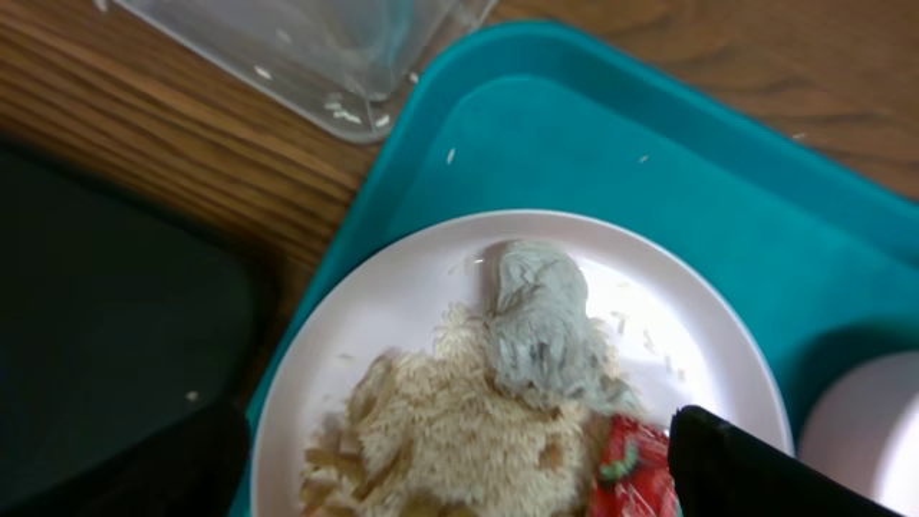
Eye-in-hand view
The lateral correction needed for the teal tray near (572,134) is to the right.
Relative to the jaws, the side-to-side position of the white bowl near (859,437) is 13 cm right.
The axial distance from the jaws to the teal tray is 12 cm.
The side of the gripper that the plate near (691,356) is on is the right.
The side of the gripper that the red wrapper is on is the right.
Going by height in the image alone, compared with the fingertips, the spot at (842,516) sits lower.
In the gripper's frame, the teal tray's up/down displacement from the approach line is 4 cm up.
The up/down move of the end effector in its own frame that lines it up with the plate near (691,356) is 4 cm down.
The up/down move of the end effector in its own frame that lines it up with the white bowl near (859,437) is 5 cm down.
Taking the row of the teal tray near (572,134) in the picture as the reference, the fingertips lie below it.
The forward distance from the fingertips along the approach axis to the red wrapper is 3 cm.
